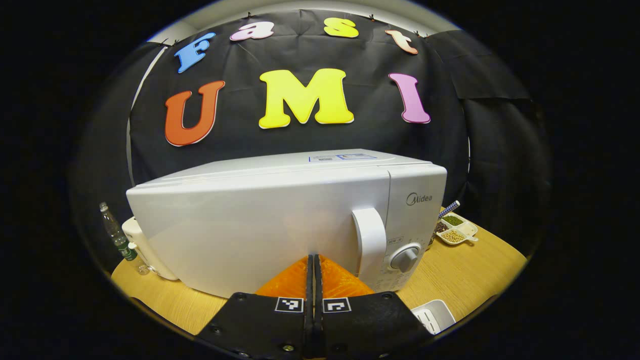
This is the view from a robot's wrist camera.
(1) Tell me the distance from the camera to the spot at pixel (387, 112).
[A] 810 millimetres
[B] 576 millimetres
[C] 410 millimetres
[D] 1139 millimetres
Solution: B
(2) Tell me the distance from the camera to the spot at pixel (399, 204).
[A] 190 millimetres
[B] 125 millimetres
Solution: B
(3) Tell me the distance from the camera to the spot at pixel (328, 215).
[A] 33 millimetres
[B] 64 millimetres
[C] 123 millimetres
Solution: C
(4) Tell me the distance from the camera to the spot at pixel (195, 110).
[A] 102 millimetres
[B] 901 millimetres
[C] 210 millimetres
[D] 435 millimetres
Solution: D
(5) Tell me the distance from the camera to the spot at pixel (385, 182).
[A] 119 millimetres
[B] 240 millimetres
Solution: A
(6) Tell me the distance from the camera to the spot at pixel (440, 251).
[A] 542 millimetres
[B] 125 millimetres
[C] 261 millimetres
Solution: C
